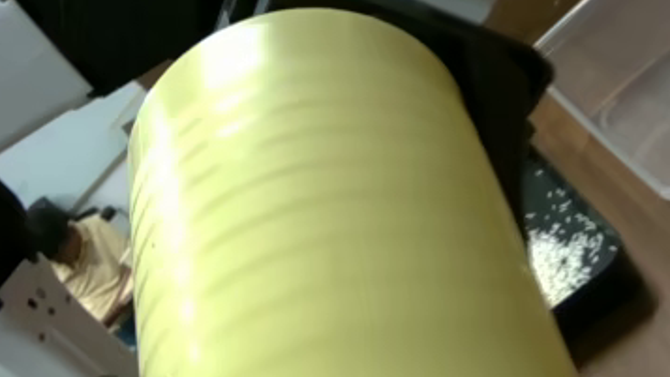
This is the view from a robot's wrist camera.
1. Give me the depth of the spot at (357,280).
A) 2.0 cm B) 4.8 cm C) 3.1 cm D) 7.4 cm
D
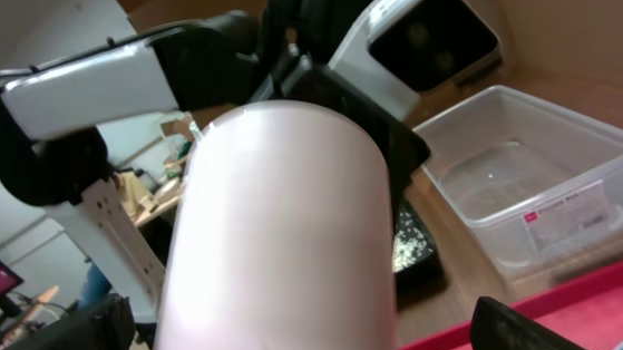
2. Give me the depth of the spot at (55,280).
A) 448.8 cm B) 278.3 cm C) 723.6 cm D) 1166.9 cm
B
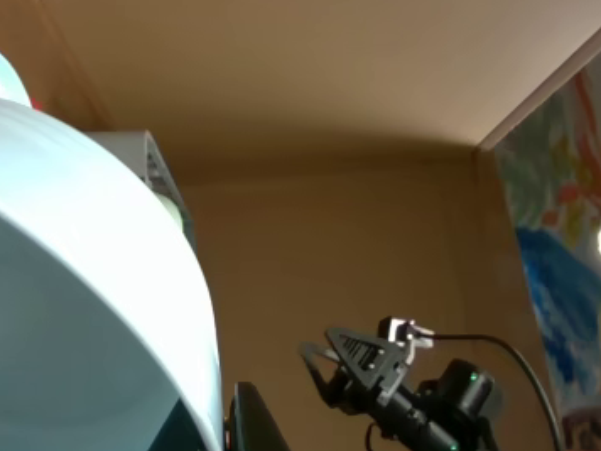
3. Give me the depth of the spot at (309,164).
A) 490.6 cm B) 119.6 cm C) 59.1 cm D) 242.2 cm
B
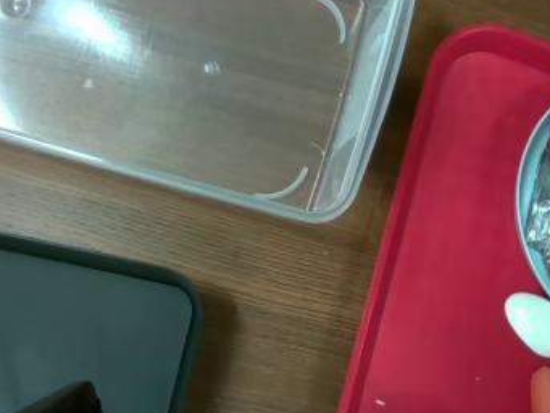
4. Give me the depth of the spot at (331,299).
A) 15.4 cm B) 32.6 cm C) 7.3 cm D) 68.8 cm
B
